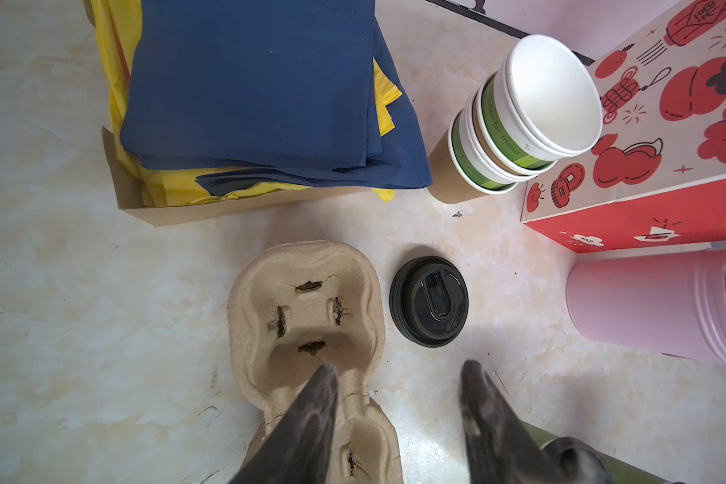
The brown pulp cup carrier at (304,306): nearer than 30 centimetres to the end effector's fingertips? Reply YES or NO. YES
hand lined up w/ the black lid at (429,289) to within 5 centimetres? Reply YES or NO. NO
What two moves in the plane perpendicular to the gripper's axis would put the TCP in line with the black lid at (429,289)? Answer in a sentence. To center the black lid at (429,289) on the tool axis, the gripper moves 4 centimetres to the right and 10 centimetres down.
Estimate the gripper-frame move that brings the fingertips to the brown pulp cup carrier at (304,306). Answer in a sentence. The TCP reaches the brown pulp cup carrier at (304,306) after a tool-frame translation of 8 centimetres to the left, 8 centimetres down and 12 centimetres forward.
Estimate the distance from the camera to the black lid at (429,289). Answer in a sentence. The range from the camera to the black lid at (429,289) is 29 centimetres.
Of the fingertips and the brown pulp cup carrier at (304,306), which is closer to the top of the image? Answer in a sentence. The brown pulp cup carrier at (304,306) is closer to the top edge than the fingertips.
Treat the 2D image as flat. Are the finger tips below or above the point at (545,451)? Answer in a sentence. In the 2D image, the finger tips are above the point at (545,451).
